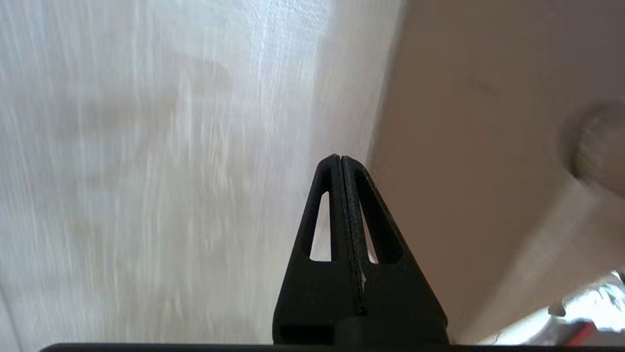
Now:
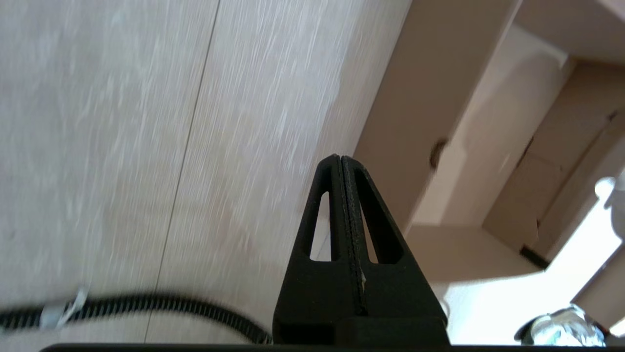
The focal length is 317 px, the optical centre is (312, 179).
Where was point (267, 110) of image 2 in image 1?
[109, 100]
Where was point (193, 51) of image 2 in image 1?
out of view
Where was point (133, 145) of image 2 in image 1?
out of view
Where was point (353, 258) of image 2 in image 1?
on the gripper
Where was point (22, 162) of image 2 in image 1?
out of view
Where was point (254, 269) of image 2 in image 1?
[179, 338]
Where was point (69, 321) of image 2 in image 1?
out of view
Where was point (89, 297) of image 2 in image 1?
out of view
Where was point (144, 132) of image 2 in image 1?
out of view
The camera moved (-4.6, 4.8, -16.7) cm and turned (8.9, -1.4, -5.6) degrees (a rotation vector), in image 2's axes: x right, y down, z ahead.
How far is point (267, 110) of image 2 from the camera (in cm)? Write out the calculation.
In image 1: (109, 100)
Lens distortion: small
With the camera's turn undone = (109, 100) rotated by (-8.9, 1.4, 5.6) degrees = (132, 133)
Shift in x = 132 − 267 = -135 px
Pixels from centre = 132 − 312 = -180 px
Depth = (focal length × move right − pixels from centre × move ahead) ÷ shift = (317 × (-4.6) − (-180) × (-16.7)) ÷ (-135) = (-1458.2 − 3006) ÷ (-135) = -4464.2 ÷ (-135) = 33.1 cm
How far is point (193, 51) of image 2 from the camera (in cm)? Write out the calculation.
In image 1: out of view, so can't triangulate
Estimated depth ≈ 27.6 cm
